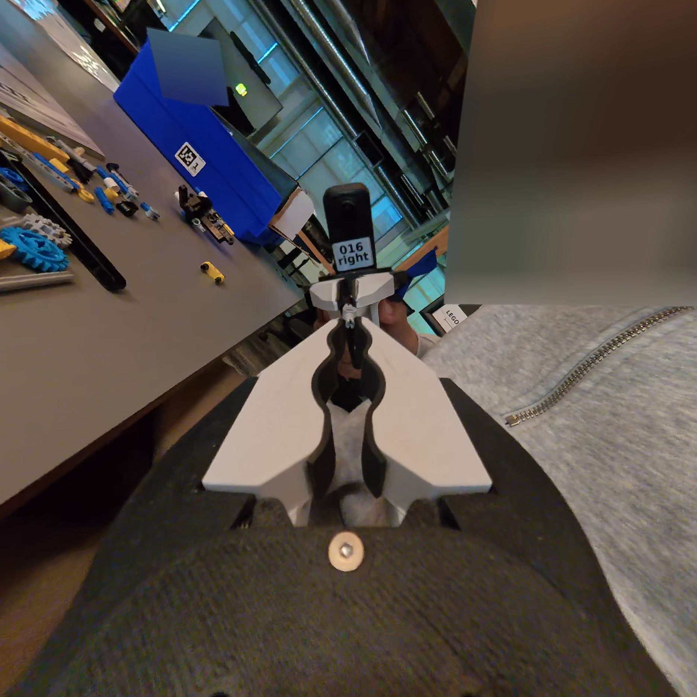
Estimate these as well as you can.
The camera sees the grey table @ (110, 338) at a depth of 13.8 cm.
From the viewpoint of this photo, the black sub-assembly @ (205, 219) is 36.4 cm away.
The estimated depth of the long black beam @ (87, 254) from the camera is 15.5 cm.
From the viewpoint of this photo, the spot at (606, 354) is 18.3 cm away.
The depth at the blue bin @ (199, 157) is 47.4 cm.
